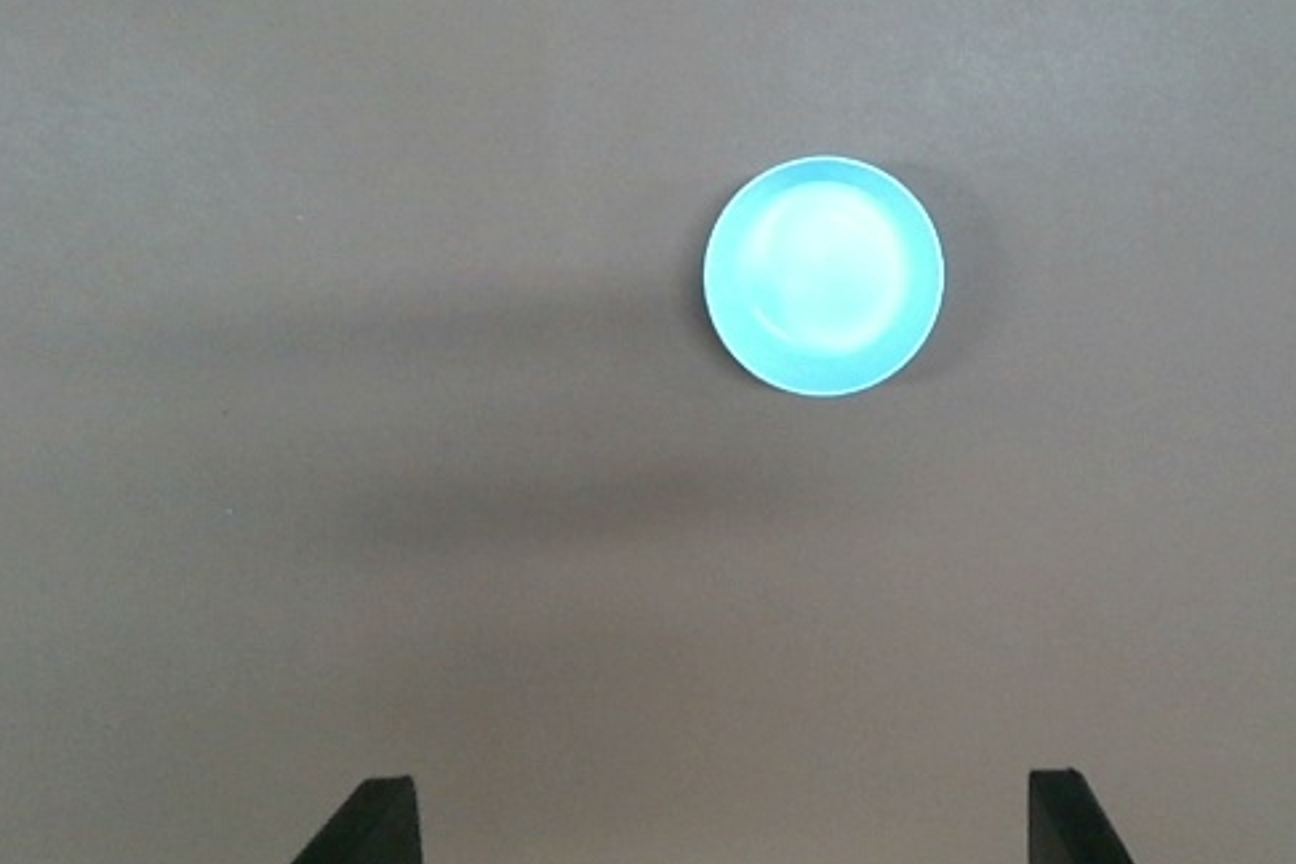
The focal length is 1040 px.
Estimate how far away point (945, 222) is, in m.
0.55
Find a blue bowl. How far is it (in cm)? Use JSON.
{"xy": [825, 281], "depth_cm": 56.0}
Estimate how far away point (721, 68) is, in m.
0.54
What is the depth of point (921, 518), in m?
0.59
